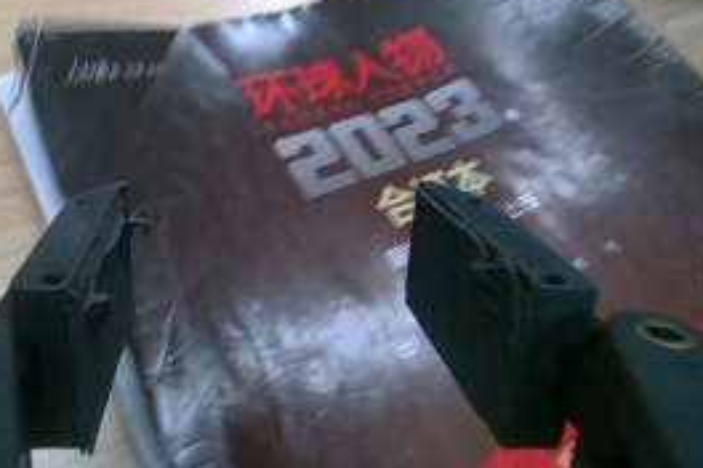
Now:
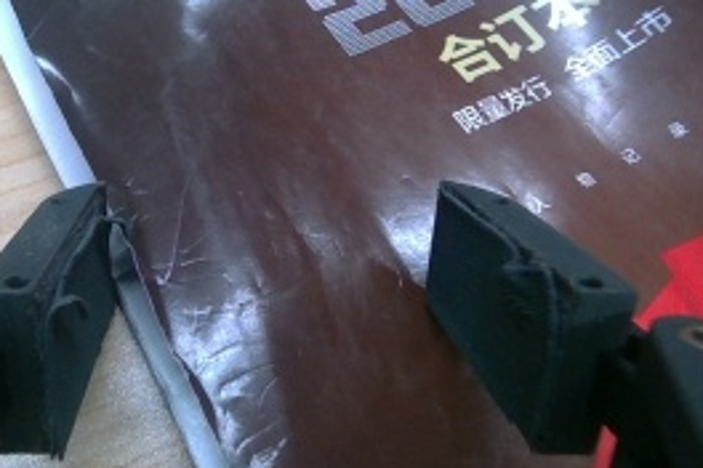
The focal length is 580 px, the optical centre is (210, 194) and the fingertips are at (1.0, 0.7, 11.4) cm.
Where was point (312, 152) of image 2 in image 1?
[273, 280]
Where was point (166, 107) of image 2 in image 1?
[161, 240]
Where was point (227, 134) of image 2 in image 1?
[206, 264]
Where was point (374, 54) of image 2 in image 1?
[327, 198]
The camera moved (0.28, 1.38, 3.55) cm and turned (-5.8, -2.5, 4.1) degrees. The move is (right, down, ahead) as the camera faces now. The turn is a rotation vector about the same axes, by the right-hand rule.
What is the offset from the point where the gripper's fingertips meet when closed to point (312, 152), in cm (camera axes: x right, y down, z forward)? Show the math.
Same point in image 1: (273, 280)
Lens distortion: small
With the camera's turn undone = (273, 280) rotated by (5.8, 2.5, -4.1) degrees = (302, 215)
Disparity in y = 215 - 152 = 63 px
Pixels from centre = 215 - 194 = 21 px
Depth = (focal length · move down - pixels from centre · move ahead) / disparity = (580 · 1.38 - 21 · 3.55) / 63 = (800.4 - 74.55) / 63 = 725.85 / 63 = 11.5 cm
Right of the camera = (x - centre x) · depth / focal length = (312 - 210) · 11.5 / 580 = 2.0 cm
Down from the camera = (y - centre y) · depth / focal length = (152 - 194) · 11.5 / 580 = -0.8 cm
Offset = (right, down, depth) - fingertips = (2.0, -0.8, 11.5) - (1.0, 0.7, 11.4) = (1.0, -1.5, 0.1) cm
Between the fingers? maybe
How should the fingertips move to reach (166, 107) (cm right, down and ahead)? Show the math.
Same point in image 1: (161, 240)
Lens distortion: small
With the camera's turn undone = (161, 240) rotated by (5.8, 2.5, -4.1) degrees = (188, 184)
Disparity in y = 184 - 107 = 77 px
Pixels from centre = 184 - 194 = -10 px
Depth = (focal length · move down - pixels from centre · move ahead) / disparity = (580 · 1.38 - (-10) · 3.55) / 77 = (800.4 - (-35.5)) / 77 = 835.9 / 77 = 10.9 cm
Right of the camera = (x - centre x) · depth / focal length = (166 - 210) · 10.9 / 580 = -0.8 cm
Down from the camera = (y - centre y) · depth / focal length = (107 - 194) · 10.9 / 580 = -1.6 cm
Offset = (right, down, depth) - fingertips = (-0.8, -1.6, 10.9) - (1.0, 0.7, 11.4) = (-1.8, -2.3, -0.5) cm
Between the fingers? no
